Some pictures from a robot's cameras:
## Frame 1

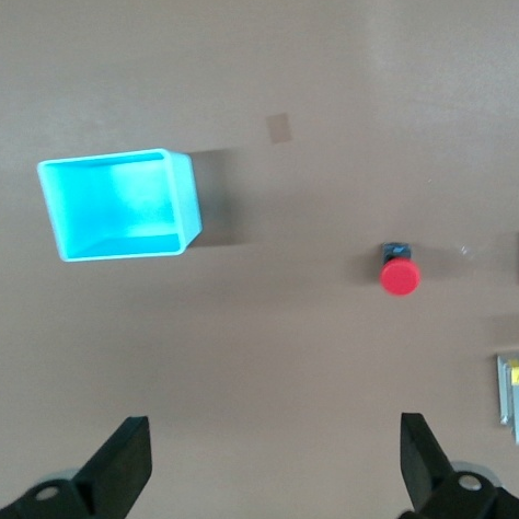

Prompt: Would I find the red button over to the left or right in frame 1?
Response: right

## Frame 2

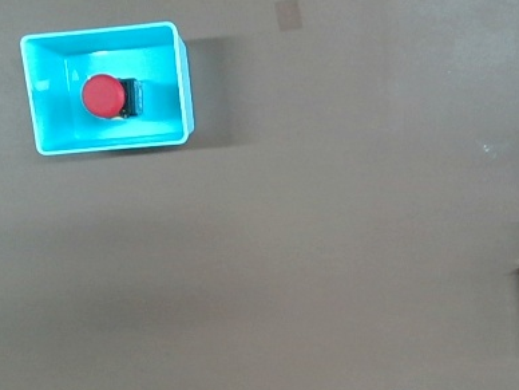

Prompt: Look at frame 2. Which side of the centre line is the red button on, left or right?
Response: left

